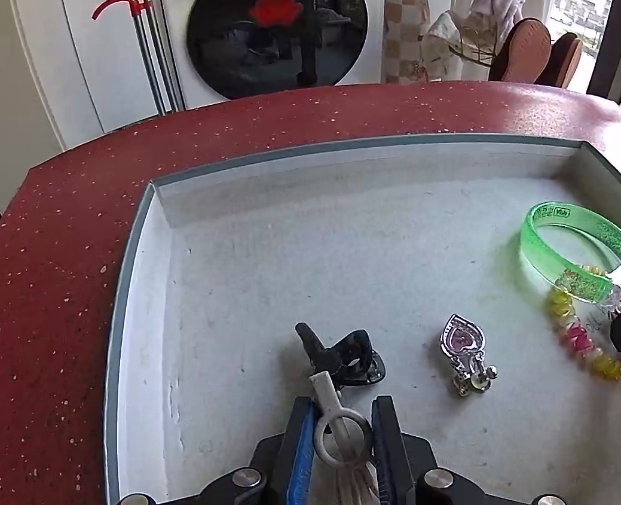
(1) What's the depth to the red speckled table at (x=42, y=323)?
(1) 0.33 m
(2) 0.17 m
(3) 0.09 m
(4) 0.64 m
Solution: 2
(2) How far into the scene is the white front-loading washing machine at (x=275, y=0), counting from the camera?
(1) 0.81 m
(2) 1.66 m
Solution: 1
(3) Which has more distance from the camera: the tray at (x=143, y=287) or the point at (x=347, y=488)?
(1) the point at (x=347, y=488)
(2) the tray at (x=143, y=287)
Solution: 2
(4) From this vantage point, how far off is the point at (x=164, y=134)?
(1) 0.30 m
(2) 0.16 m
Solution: 1
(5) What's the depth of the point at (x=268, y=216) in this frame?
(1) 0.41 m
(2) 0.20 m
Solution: 2
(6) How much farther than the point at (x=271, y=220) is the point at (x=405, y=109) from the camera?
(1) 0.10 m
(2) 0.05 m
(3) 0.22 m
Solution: 1
